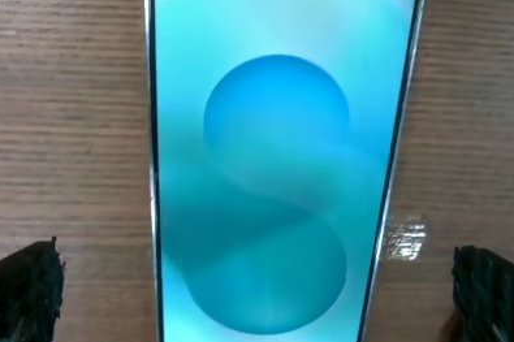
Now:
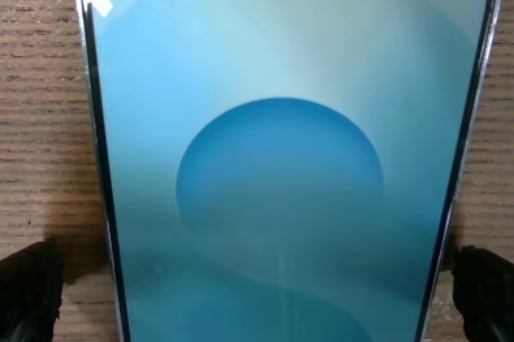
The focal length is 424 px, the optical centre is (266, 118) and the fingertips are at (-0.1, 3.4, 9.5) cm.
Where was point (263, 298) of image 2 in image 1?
[264, 209]
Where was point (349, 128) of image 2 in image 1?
[326, 78]
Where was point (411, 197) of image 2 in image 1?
[369, 131]
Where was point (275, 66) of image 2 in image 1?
[275, 32]
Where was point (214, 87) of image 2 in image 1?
[233, 46]
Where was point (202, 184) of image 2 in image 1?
[223, 118]
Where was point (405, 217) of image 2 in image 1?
[364, 146]
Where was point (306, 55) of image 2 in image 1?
[297, 25]
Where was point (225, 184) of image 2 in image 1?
[239, 119]
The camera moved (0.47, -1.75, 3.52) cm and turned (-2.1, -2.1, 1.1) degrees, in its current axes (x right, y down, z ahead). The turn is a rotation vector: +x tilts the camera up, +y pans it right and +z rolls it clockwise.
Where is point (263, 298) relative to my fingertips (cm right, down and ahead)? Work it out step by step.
Match in image 1: (264, 209)
Lens distortion: small
With the camera's turn undone = (264, 209) rotated by (2.1, 2.1, -1.1) degrees = (281, 193)
Shift in y = 193 - 298 = -105 px
Pixels from centre = 193 - 118 = 75 px
Depth = (focal length × move down - pixels from centre × move ahead) / shift = (424 × (-1.75) - 75 × 3.52) / (-105) = (-742 - 264) / (-105) = -1006 / (-105) = 9.6 cm
Right of the camera = (x - centre x) × depth / focal length = (263 - 266) × 9.6 / 424 = -0.1 cm
Down from the camera = (y - centre y) × depth / focal length = (298 - 118) × 9.6 / 424 = 4.1 cm
Offset = (right, down, depth) - fingertips = (-0.1, 4.1, 9.6) - (-0.1, 3.4, 9.5) = (0.0, 0.7, 0.1) cm
Between the fingers? yes
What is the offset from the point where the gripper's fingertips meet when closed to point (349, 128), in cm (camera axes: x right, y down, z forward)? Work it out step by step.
Match in image 1: (326, 78)
Lens distortion: small
With the camera's turn undone = (326, 78) rotated by (2.1, 2.1, -1.1) degrees = (341, 61)
Shift in y = 61 - 128 = -67 px
Pixels from centre = 61 - 118 = -57 px
Depth = (focal length × move down - pixels from centre × move ahead) / shift = (424 × (-1.75) - (-57) × 3.52) / (-67) = (-742 - (-200.64)) / (-67) = -541.36 / (-67) = 8.1 cm
Right of the camera = (x - centre x) × depth / focal length = (349 - 266) × 8.1 / 424 = 1.6 cm
Down from the camera = (y - centre y) × depth / focal length = (128 - 118) × 8.1 / 424 = 0.2 cm
Offset = (right, down, depth) - fingertips = (1.6, 0.2, 8.1) - (-0.1, 3.4, 9.5) = (1.7, -3.2, -1.4) cm
Between the fingers? no
